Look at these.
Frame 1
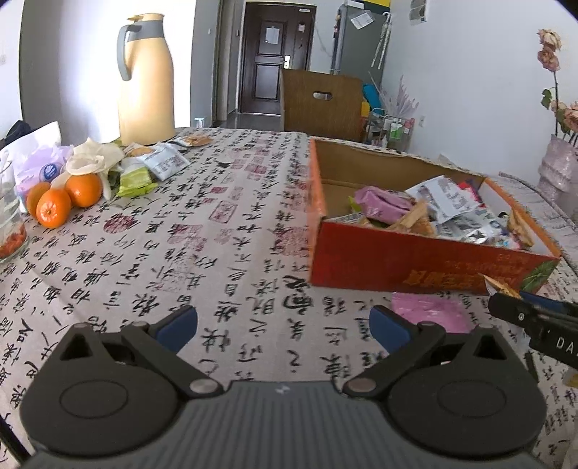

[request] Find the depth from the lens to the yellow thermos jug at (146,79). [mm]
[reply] Roughly 429 mm from the viewpoint.
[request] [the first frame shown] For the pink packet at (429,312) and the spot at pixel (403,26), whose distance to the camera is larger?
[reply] The spot at pixel (403,26).
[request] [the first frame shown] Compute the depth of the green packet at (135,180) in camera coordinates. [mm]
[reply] Roughly 332 mm from the viewpoint.
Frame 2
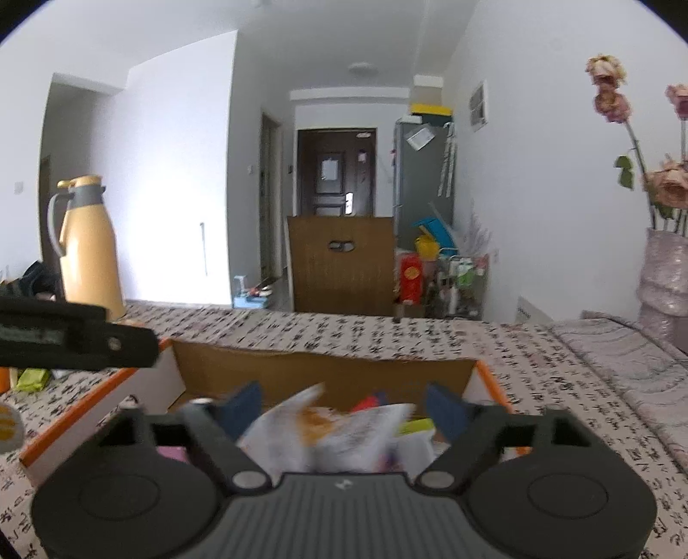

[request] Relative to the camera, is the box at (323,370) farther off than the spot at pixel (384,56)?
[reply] no
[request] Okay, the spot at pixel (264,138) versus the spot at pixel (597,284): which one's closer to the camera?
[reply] The closer one is the spot at pixel (597,284).
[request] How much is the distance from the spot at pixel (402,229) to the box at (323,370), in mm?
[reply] About 2748 mm apart.
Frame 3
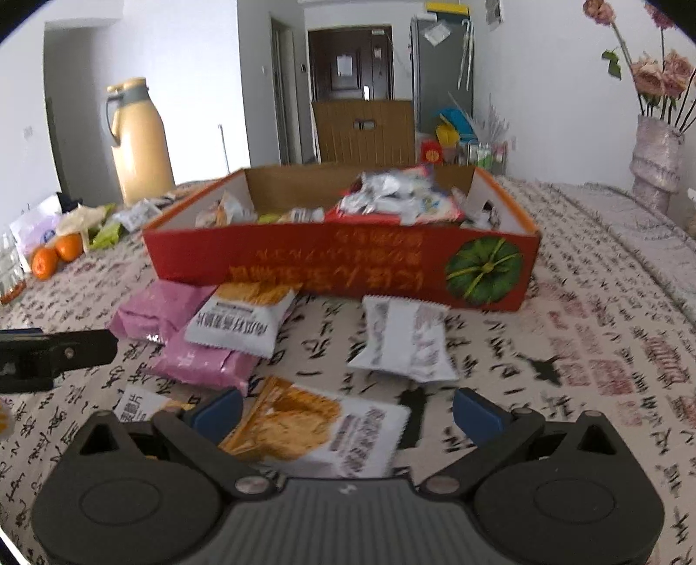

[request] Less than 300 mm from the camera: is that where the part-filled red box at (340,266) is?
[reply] yes
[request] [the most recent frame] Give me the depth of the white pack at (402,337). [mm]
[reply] Looks like 199 mm.
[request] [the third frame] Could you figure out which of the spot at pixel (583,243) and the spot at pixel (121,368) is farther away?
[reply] The farther one is the spot at pixel (583,243).
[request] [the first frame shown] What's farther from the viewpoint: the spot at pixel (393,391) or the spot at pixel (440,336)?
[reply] The spot at pixel (440,336).
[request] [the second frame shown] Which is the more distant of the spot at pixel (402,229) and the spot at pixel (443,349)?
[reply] It would be the spot at pixel (402,229).
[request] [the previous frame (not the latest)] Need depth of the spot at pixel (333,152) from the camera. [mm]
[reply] 4270 mm or so.
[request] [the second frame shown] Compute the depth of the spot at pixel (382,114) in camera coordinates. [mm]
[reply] Approximately 3962 mm.
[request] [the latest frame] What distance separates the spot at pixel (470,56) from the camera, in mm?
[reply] Roughly 2051 mm from the viewpoint.
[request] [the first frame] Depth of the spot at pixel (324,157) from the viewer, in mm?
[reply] The spot at pixel (324,157) sits about 387 mm away.
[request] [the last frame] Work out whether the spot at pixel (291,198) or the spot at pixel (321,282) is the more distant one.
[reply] The spot at pixel (291,198) is the farther one.
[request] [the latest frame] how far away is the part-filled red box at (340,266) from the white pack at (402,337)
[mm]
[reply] 71 mm
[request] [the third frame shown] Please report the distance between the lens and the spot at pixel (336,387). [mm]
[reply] The spot at pixel (336,387) sits about 188 mm away.
